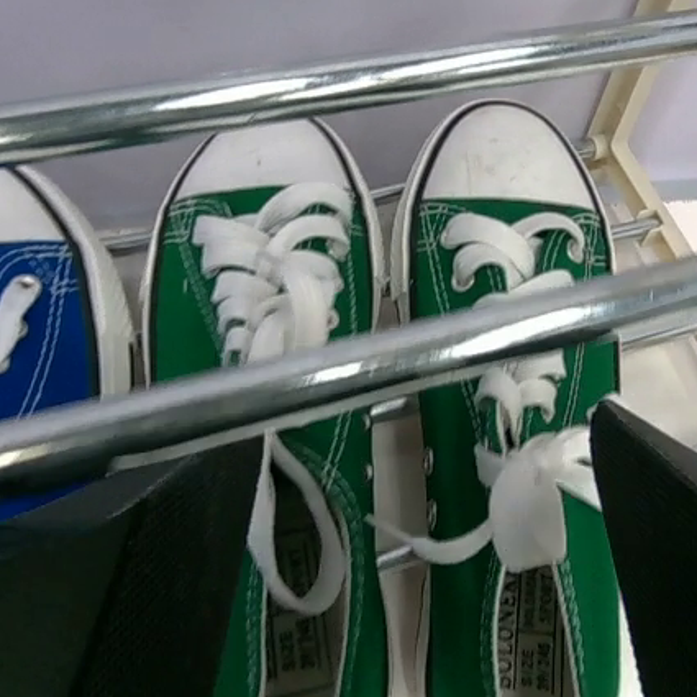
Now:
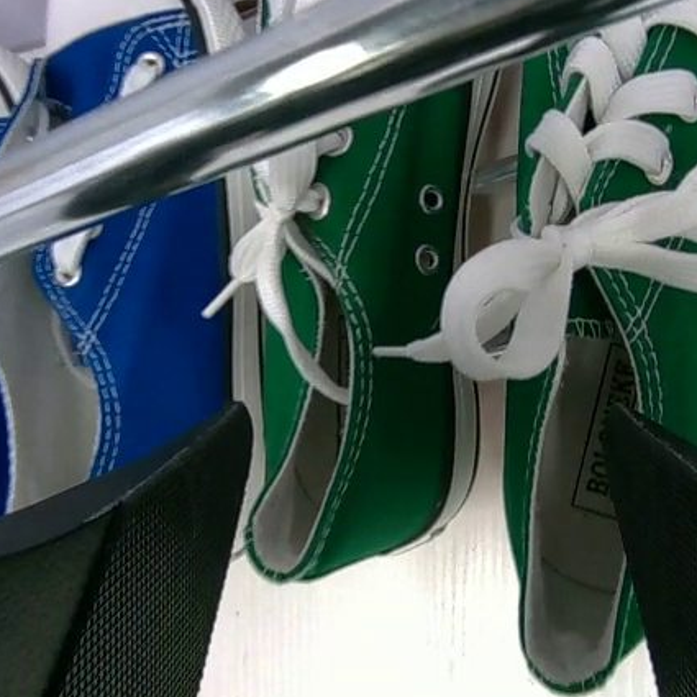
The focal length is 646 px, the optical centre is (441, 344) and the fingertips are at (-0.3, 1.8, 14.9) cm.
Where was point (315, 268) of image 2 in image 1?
[299, 471]
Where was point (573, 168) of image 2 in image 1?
[515, 409]
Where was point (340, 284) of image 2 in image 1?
[330, 482]
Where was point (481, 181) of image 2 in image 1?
[374, 411]
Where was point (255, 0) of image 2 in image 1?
[131, 245]
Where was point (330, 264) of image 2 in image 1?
[312, 466]
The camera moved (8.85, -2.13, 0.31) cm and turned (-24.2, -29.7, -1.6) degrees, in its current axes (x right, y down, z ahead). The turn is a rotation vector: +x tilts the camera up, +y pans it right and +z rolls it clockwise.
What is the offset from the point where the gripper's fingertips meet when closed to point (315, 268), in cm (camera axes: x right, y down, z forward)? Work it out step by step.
In image 1: (299, 471)
Lens distortion: small
With the camera's turn undone = (299, 471) rotated by (24.2, 29.7, 1.6) degrees = (648, 188)
Shift in x = 648 - 315 = 333 px
Pixels from centre = 648 - 441 = 207 px
Depth = (focal length * move right - pixels from centre * move ahead) / shift = (646 * 8.85 - 207 * 0.31) / 333 = (5717.1 - 64.17) / 333 = 5652.93 / 333 = 17.0 cm
Right of the camera = (x - centre x) * depth / focal length = (315 - 441) * 17.0 / 646 = -3.3 cm
Down from the camera = (y - centre y) * depth / focal length = (268 - 344) * 17.0 / 646 = -2.0 cm
From the fingertips = (right, down, depth) - fingertips = (-3.3, -2.0, 17.0) - (-0.3, 1.8, 14.9) = (-3.0, -3.8, 2.1) cm
Is that point where the fingertips would close? no
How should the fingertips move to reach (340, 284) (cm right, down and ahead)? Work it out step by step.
In image 1: (330, 482)
Lens distortion: small
With the camera's turn undone = (330, 482) rotated by (24.2, 29.7, 1.6) degrees = (681, 200)
Shift in x = 681 - 340 = 341 px
Pixels from centre = 681 - 441 = 240 px
Depth = (focal length * move right - pixels from centre * move ahead) / shift = (646 * 8.85 - 240 * 0.31) / 341 = (5717.1 - 74.4) / 341 = 5642.7 / 341 = 16.5 cm
Right of the camera = (x - centre x) * depth / focal length = (340 - 441) * 16.5 / 646 = -2.6 cm
Down from the camera = (y - centre y) * depth / focal length = (284 - 344) * 16.5 / 646 = -1.5 cm
From the fingertips = (right, down, depth) - fingertips = (-2.6, -1.5, 16.5) - (-0.3, 1.8, 14.9) = (-2.3, -3.3, 1.6) cm
Is that point where the fingertips would close? no
